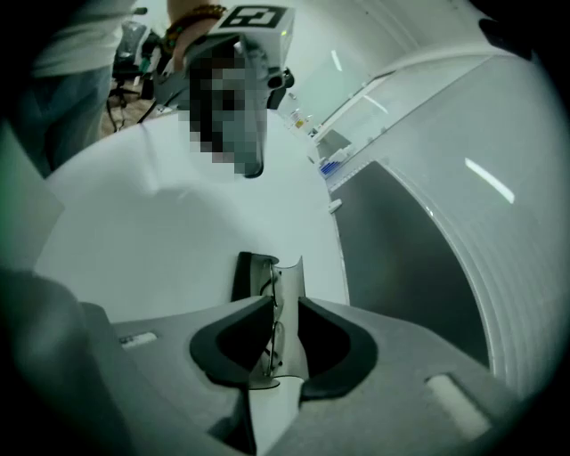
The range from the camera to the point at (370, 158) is 50.0 cm.
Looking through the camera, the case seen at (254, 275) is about 17.7 cm away.
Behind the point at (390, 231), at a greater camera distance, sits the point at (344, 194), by 22.7 cm.
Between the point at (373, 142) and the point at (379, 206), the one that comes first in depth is the point at (379, 206).
